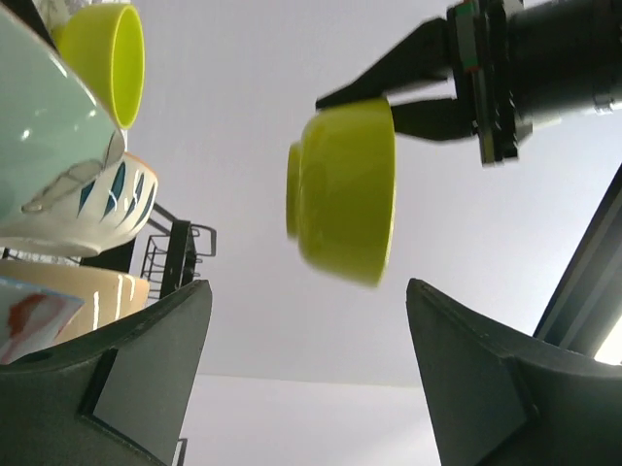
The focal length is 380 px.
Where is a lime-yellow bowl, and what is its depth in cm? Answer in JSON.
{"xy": [340, 203], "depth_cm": 17.9}
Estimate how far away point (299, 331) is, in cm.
85.7
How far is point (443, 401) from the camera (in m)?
0.108
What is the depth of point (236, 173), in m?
0.687
